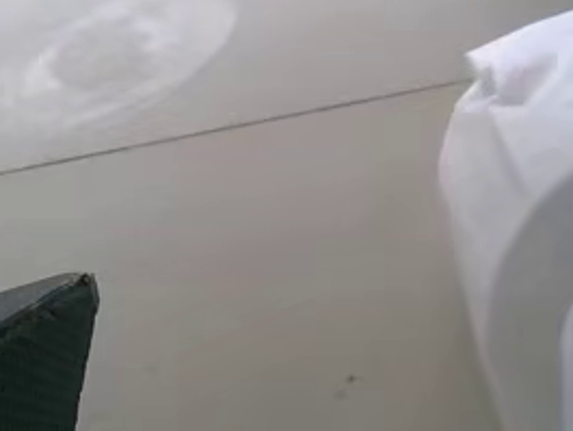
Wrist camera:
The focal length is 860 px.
Question: In terms of distance to the camera, which is greater: point (401, 124) or point (40, 92)?
Answer: Point (40, 92)

Question: How far apart, point to point, are point (180, 126) and point (5, 163)?
Answer: About 7.5 centimetres

Question: How much farther into the scene does point (5, 163) lie than point (314, 356)?
Answer: About 13.3 centimetres

Question: Straight-line distance, point (314, 356) to point (401, 124)?
Answer: About 10.9 centimetres

Question: what is distance between point (113, 83) and point (83, 137)
Answer: About 3.8 centimetres

Question: From the camera, how far is point (180, 126)?
Answer: About 33.3 centimetres

